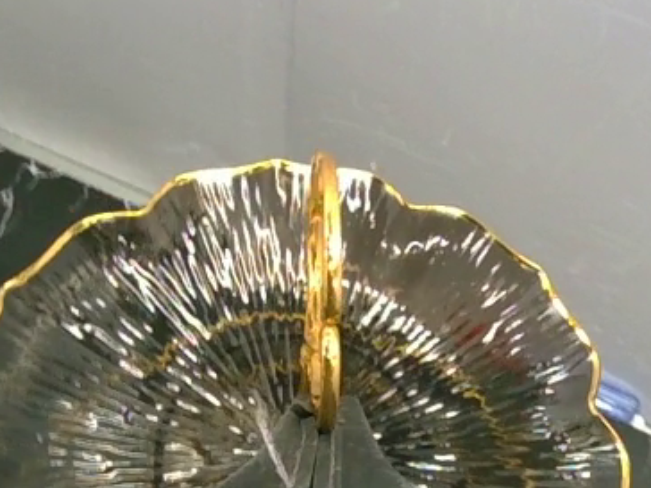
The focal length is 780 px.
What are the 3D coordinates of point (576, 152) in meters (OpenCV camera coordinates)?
(0.131, -0.047, 0.404)

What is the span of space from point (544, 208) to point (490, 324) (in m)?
0.291

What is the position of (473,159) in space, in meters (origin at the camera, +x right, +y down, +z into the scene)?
(0.084, -0.047, 0.440)

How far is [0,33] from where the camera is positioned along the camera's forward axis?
1.823 feet

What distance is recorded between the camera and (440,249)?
16.6cm

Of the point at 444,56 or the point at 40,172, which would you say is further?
the point at 40,172

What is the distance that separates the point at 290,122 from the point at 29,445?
1.179 feet

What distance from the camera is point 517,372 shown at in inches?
6.30

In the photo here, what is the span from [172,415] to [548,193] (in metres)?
0.318

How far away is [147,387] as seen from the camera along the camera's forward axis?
0.525 feet

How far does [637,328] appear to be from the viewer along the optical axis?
0.456 m

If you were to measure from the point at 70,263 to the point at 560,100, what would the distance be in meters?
0.294

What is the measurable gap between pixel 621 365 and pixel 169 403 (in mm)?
393

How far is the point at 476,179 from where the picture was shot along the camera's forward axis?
44.8 cm

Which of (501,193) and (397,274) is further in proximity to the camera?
(501,193)

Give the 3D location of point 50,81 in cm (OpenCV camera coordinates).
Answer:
(-19.2, -11.3, 56.7)

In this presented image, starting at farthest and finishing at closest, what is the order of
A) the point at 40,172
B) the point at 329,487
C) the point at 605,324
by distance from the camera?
the point at 40,172
the point at 605,324
the point at 329,487

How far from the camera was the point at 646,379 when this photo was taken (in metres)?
0.477

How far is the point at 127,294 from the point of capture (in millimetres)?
161

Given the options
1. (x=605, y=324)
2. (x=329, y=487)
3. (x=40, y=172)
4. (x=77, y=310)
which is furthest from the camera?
(x=40, y=172)

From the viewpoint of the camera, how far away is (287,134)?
500mm

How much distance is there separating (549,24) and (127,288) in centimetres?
27.5

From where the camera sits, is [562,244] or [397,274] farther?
[562,244]
